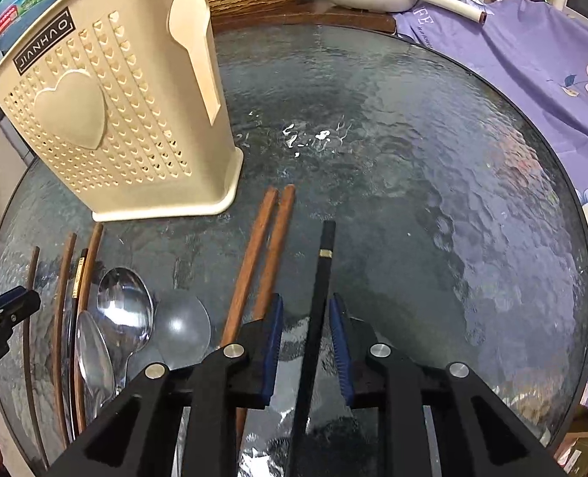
Prompt: How far apart are the point at (326, 341) and the black chopstick located at (320, 299) in real space, point to point, in metres? A rough figure will do. Reply in plain English.
Response: ~0.02 m

Prompt: Does the gap between the lens and the black chopstick located at (320, 299) exceed 0.069 m? (yes/no)
Response: yes

Prompt: how much behind the point at (326, 341) is the point at (305, 64)
[metres] A rough figure will do. Reply in plain English.
Response: Around 0.16 m deeper.

Prompt: does the camera sit more than 0.4 m from the point at (514, 183)
(yes/no)
Response: no

Prompt: The point at (263, 293) closer than 0.07 m to the lens? (yes/no)
Response: no

Prompt: How far back from the lens is the point at (109, 138), in metres? A rough figure will do. Reply in plain English.
Response: Looks like 0.11 m.

Prompt: How far is the point at (347, 383) from me, looking through this camera, in metres? A rough figure will do. Reply in plain English.
Response: The point at (347, 383) sits about 0.07 m away.

